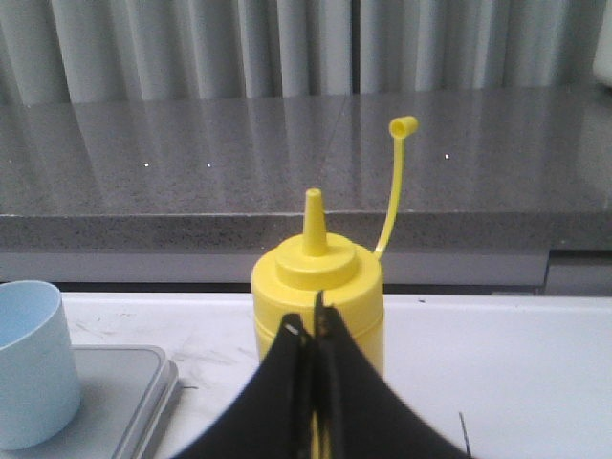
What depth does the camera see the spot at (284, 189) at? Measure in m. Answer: 0.514m.
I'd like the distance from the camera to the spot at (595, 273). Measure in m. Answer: 0.449m.
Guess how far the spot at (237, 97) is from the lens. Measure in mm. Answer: 1033mm.
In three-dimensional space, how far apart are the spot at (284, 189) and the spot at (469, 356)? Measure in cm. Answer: 24.7cm.
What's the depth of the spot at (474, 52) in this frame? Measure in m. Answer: 0.925m.
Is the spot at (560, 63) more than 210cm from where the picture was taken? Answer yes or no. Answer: No.
